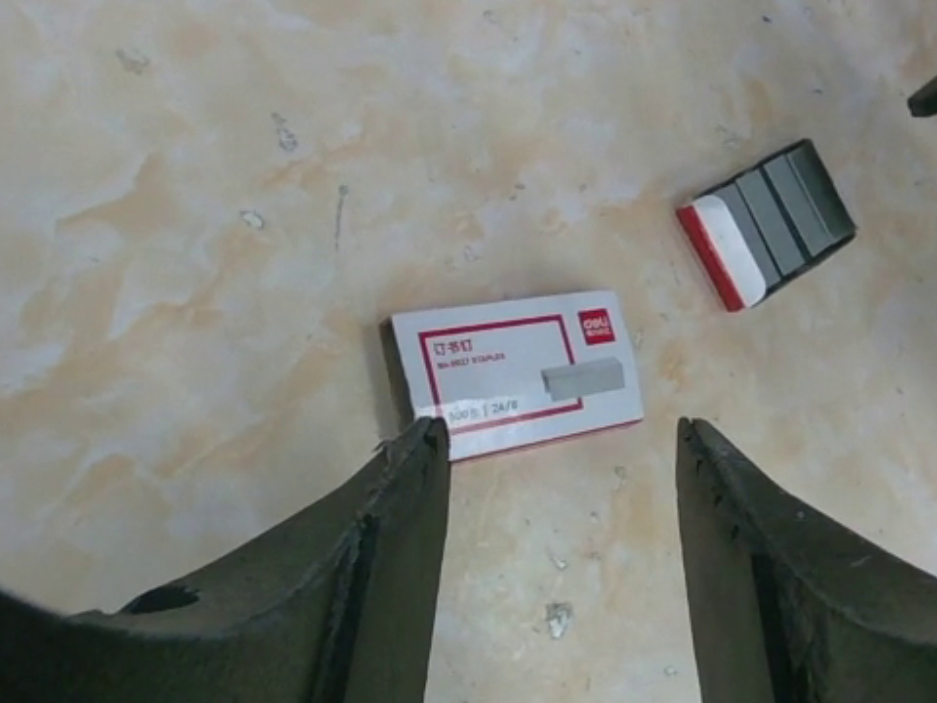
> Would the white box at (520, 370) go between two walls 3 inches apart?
yes
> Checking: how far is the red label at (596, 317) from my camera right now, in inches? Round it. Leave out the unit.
9
